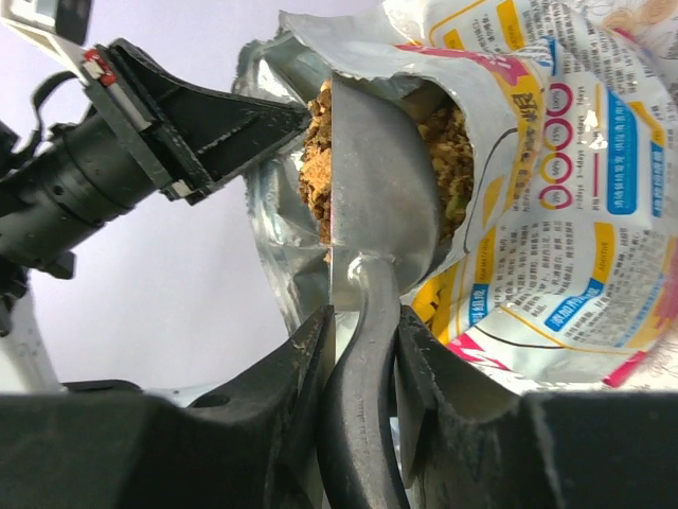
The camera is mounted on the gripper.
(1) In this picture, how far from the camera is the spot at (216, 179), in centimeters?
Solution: 29.5
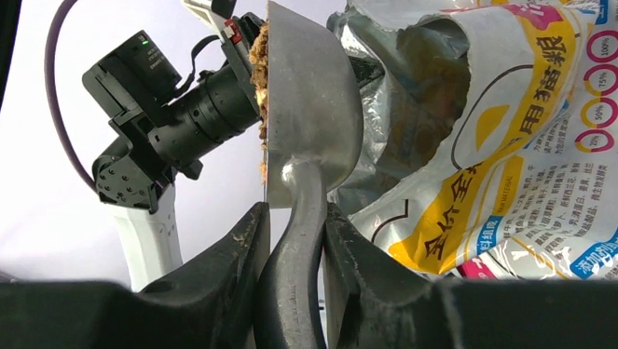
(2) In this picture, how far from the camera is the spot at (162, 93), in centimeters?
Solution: 34.4
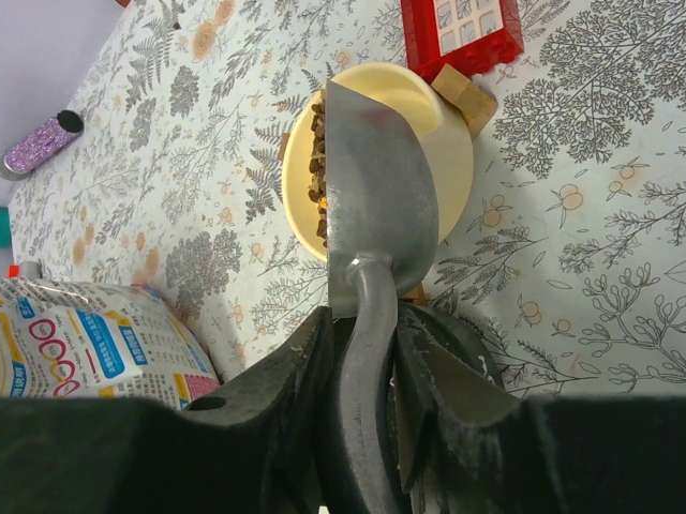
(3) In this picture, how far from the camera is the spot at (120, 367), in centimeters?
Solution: 34.5
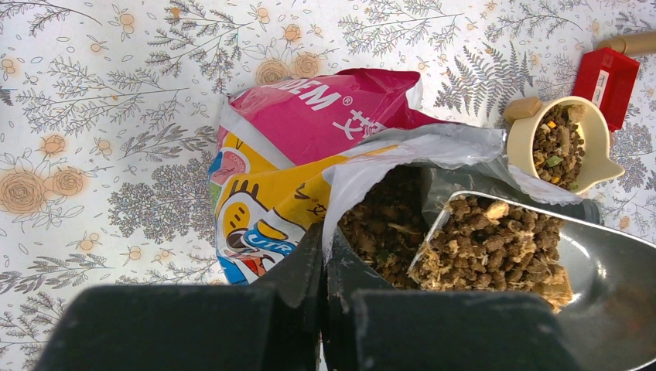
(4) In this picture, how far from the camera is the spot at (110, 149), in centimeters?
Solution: 34.3
